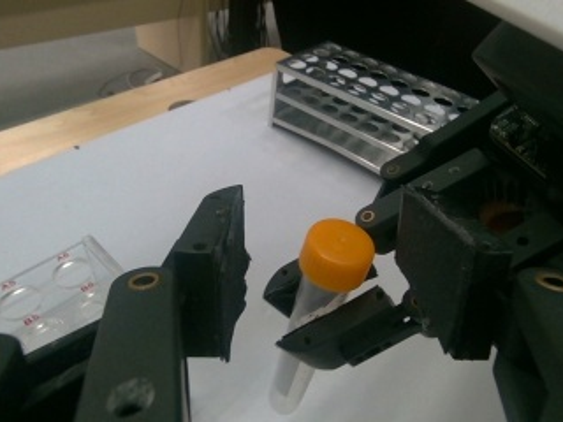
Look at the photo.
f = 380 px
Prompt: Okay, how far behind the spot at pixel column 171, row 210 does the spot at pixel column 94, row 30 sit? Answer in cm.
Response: approximately 110.1 cm

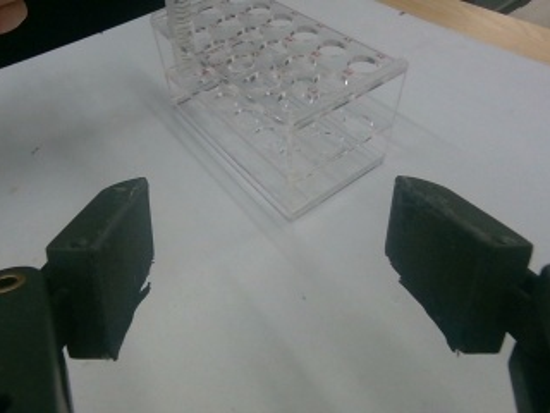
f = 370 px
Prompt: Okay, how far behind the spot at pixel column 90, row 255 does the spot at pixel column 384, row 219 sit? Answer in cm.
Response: approximately 16.1 cm

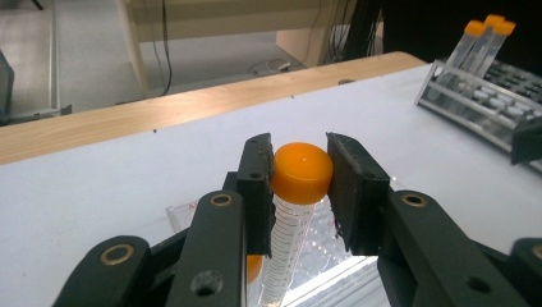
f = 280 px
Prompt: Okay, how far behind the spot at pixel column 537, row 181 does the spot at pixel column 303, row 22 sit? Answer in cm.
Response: approximately 132.8 cm

